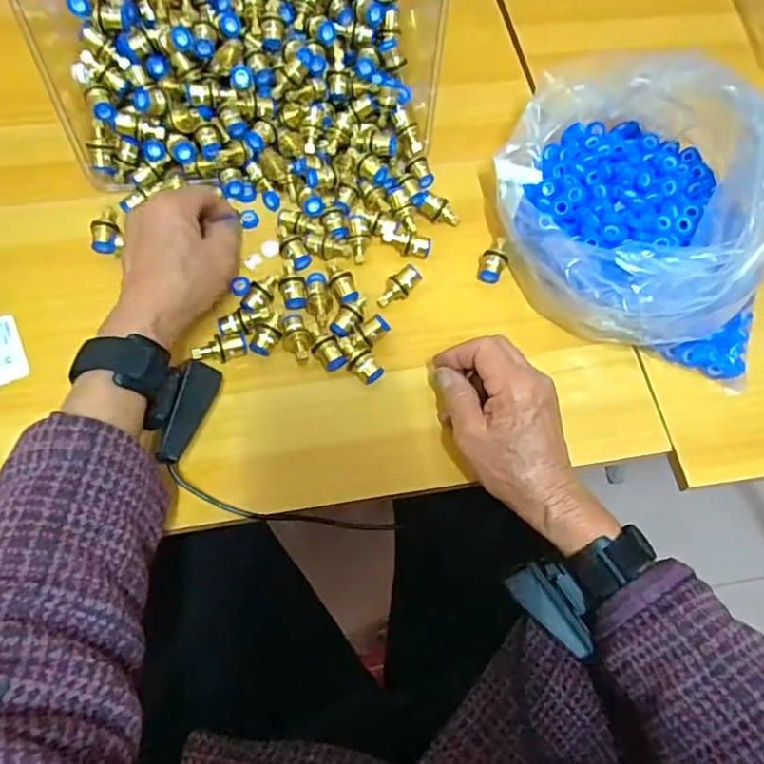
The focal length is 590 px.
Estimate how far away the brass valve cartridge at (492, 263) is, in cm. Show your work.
Edge pixels: (504, 239), (481, 282)
Physical size ~ 4.1 cm
Apparent size = sqrt((504 - 481)**2 + (282 - 239)**2) = 49 px
Depth = focal length * physical size / apparent size = 590 * 4.1 / 49 = 49.4 cm
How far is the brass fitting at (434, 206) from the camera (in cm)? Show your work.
Edge pixels: (411, 197), (458, 219)
Physical size ~ 4.5 cm
Apparent size = sqrt((458 - 411)**2 + (219 - 197)**2) = 52 px
Depth = focal length * physical size / apparent size = 590 * 4.5 / 52 = 51.1 cm
